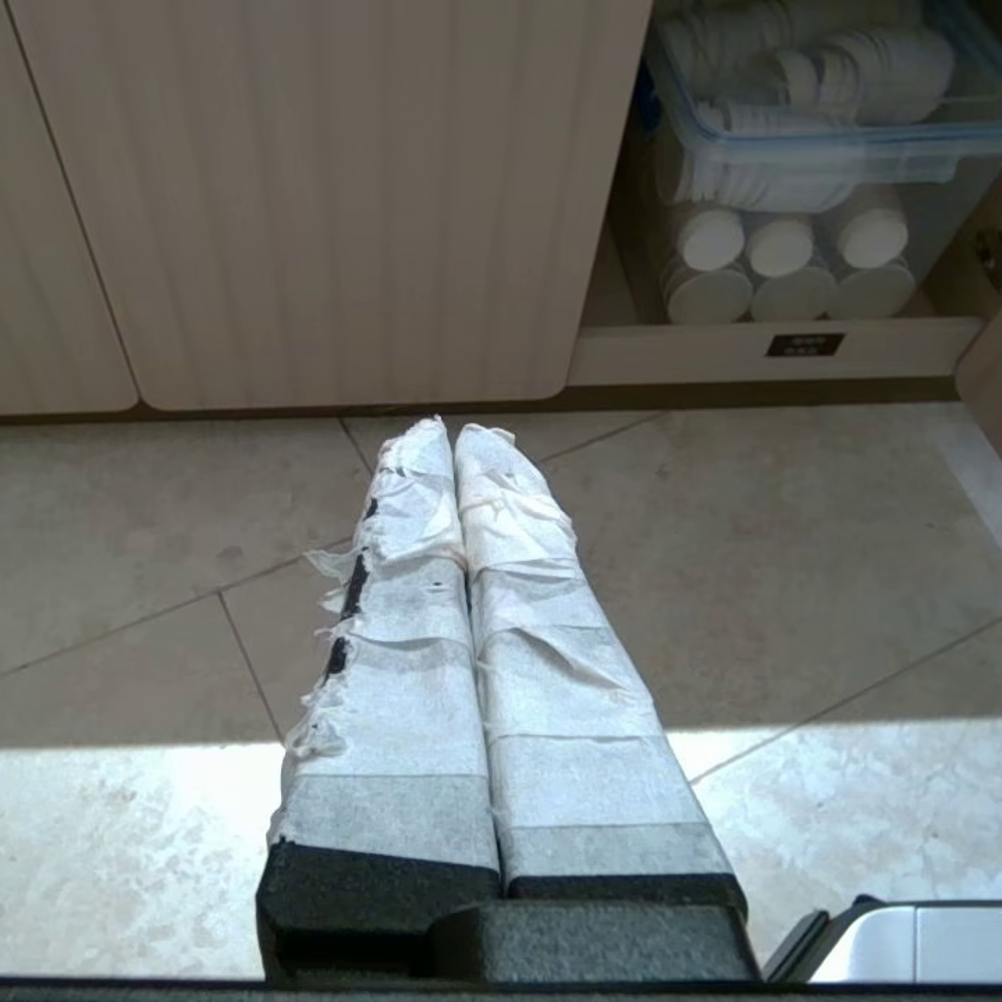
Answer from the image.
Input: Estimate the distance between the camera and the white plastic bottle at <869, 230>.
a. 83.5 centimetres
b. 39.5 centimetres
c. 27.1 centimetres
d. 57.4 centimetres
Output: a
